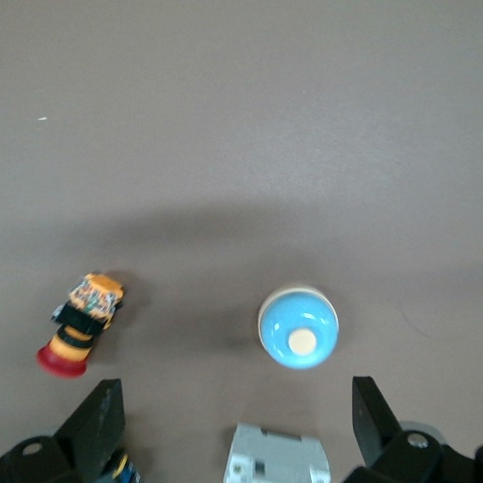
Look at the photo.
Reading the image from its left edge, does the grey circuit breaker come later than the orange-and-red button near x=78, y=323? yes
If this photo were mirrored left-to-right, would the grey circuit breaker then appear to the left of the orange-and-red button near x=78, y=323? yes
